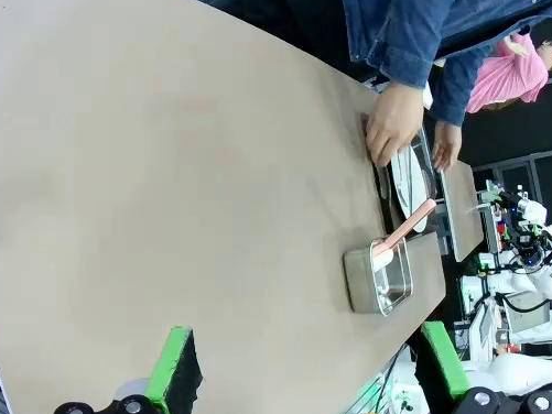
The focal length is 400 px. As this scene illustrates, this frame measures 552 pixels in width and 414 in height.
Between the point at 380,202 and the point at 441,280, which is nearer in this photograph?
the point at 380,202

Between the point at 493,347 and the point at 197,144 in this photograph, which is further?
the point at 493,347

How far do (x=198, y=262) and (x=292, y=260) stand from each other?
6.54 inches

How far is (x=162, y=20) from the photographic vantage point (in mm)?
413

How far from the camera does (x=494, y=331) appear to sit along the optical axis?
2.402m

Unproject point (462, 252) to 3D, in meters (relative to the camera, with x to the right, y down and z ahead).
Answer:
(1.028, 0.248, 2.038)

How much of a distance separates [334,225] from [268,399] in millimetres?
304

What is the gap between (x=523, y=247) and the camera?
42.00 inches

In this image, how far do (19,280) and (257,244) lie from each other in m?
0.282

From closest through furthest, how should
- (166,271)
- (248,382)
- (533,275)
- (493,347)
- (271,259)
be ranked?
(166,271), (248,382), (271,259), (533,275), (493,347)

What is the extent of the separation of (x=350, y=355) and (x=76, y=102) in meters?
0.524

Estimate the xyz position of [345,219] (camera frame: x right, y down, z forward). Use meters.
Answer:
(0.118, 0.021, 0.676)

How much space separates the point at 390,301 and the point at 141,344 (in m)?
0.503

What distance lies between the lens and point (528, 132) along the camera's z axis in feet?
12.180

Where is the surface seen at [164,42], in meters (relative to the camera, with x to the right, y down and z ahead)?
(-0.126, -0.184, 0.412)

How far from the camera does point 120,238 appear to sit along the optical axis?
12.97 inches

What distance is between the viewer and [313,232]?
1.913ft

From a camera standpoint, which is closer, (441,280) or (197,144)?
(197,144)

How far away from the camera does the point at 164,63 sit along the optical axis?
0.407 m

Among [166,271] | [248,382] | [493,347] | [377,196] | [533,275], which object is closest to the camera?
[166,271]

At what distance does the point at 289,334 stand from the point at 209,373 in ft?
0.469

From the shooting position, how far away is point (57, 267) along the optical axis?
0.276 meters

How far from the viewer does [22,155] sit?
0.267 m
